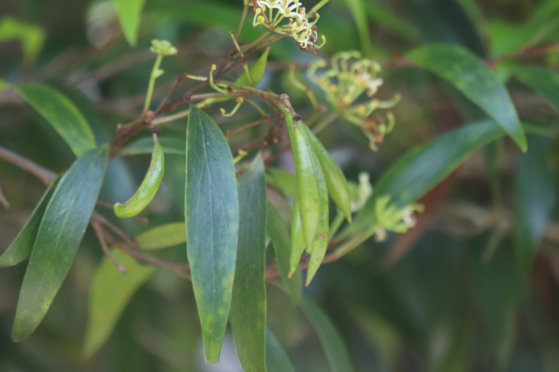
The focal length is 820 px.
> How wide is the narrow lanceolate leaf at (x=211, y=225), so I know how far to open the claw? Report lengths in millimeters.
It measures about 17 millimeters.
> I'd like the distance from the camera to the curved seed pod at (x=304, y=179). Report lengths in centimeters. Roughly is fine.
About 26 centimeters.
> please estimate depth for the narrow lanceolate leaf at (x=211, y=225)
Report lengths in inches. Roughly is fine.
Somewhere near 11 inches.
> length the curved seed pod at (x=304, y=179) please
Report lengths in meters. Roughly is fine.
0.04 meters end to end.
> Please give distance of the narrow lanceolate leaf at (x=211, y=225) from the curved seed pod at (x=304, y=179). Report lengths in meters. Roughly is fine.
Close to 0.04 meters.
